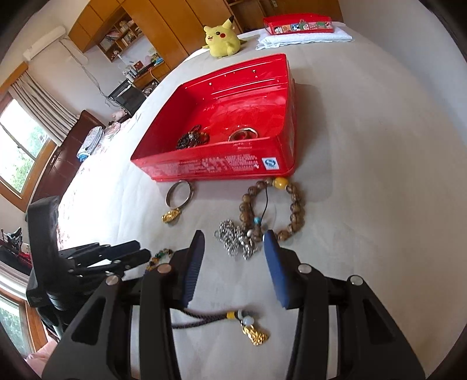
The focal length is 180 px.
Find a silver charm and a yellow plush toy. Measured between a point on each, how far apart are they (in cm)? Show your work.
Silver charm: at (229, 234), depth ~ 19.4 cm
Yellow plush toy: at (222, 41), depth ~ 48.0 cm
Difference across the image ~ 59.1 cm
Depth difference = 48.0 - 19.4 = 28.6 cm
Distance = sqrt(difference across the image**2 + depth difference**2) = sqrt(59.1**2 + 28.6**2) = 65.7 cm
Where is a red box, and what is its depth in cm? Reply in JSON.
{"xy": [253, 94], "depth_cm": 31.9}
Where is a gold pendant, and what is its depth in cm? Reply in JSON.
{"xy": [171, 215], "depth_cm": 24.1}
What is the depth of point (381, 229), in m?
0.129
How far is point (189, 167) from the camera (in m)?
0.230
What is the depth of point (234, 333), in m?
0.137
